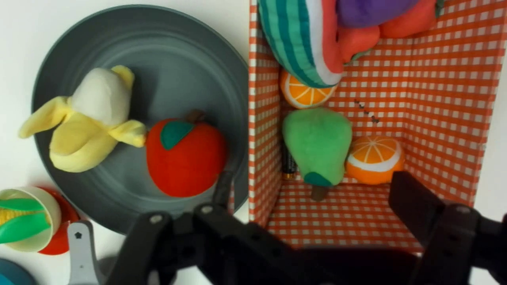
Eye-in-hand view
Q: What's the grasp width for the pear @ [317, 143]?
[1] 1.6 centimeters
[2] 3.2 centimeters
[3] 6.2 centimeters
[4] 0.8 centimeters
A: [3]
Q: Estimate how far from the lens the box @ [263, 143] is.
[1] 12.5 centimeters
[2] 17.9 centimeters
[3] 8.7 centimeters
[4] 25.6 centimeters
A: [4]
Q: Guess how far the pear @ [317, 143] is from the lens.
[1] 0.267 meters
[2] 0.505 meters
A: [1]
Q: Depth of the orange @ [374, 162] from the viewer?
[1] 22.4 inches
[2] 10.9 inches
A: [2]
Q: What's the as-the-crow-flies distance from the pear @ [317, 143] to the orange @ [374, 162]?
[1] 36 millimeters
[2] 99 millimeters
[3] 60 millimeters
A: [3]
